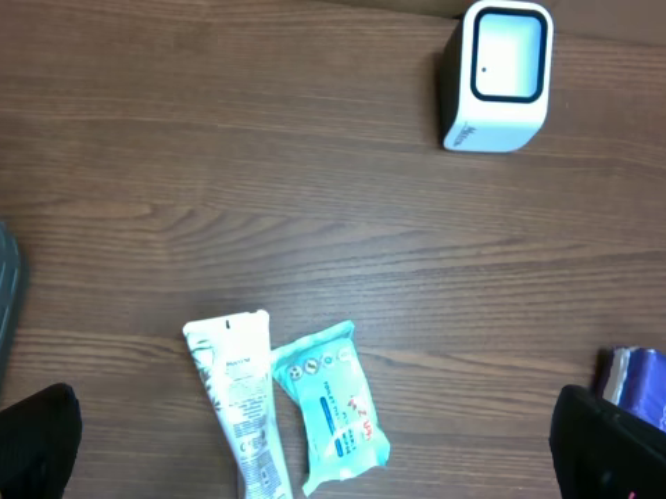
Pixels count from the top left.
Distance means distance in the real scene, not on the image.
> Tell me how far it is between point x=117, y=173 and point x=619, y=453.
Looks like 45 cm.
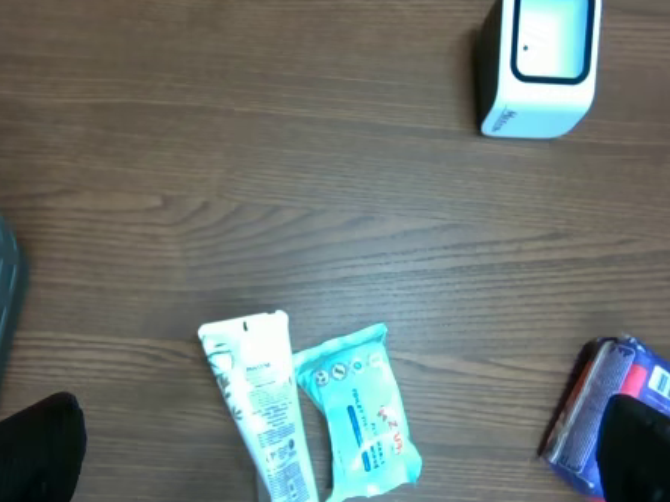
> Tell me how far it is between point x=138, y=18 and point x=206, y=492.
Looks like 43 cm.
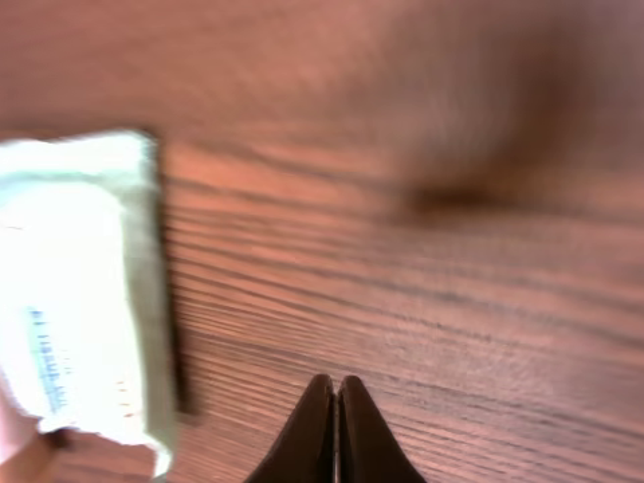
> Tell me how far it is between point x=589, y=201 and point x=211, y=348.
Looks like 14 cm.
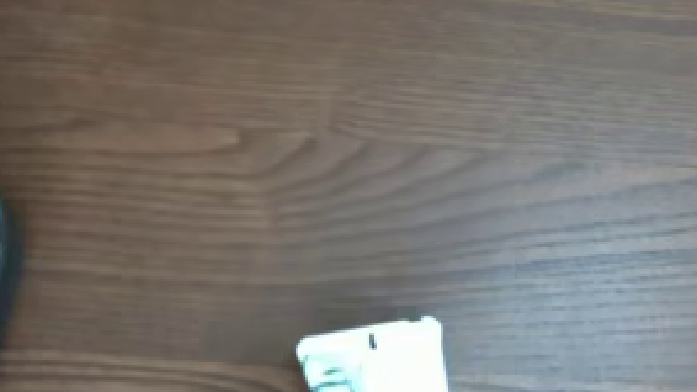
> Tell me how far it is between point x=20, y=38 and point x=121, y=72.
Looks like 6 cm.
